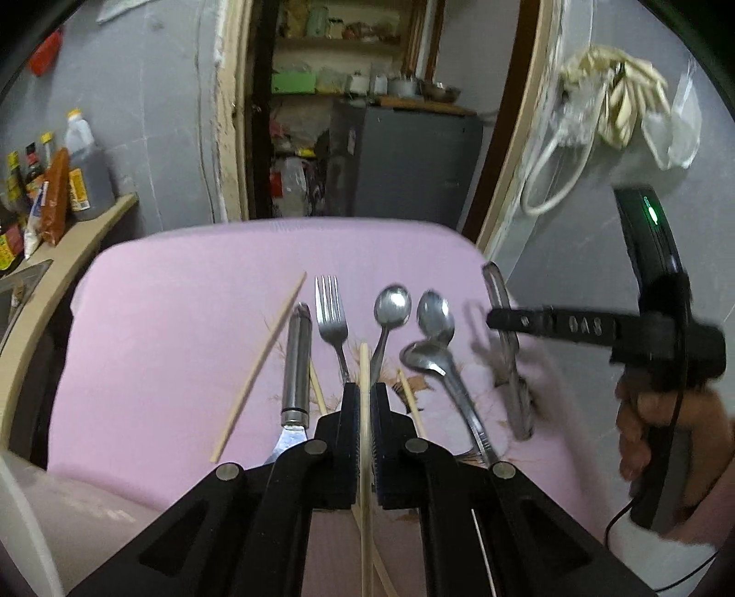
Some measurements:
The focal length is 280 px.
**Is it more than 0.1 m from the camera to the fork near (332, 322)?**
yep

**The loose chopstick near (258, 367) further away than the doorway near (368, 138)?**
nope

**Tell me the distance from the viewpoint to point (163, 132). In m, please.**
0.36

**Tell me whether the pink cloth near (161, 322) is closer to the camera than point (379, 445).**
nope

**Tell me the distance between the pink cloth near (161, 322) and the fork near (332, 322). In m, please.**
0.16

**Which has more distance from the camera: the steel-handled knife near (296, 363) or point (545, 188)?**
point (545, 188)

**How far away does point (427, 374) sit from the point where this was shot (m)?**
0.22

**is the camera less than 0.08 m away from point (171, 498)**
nope

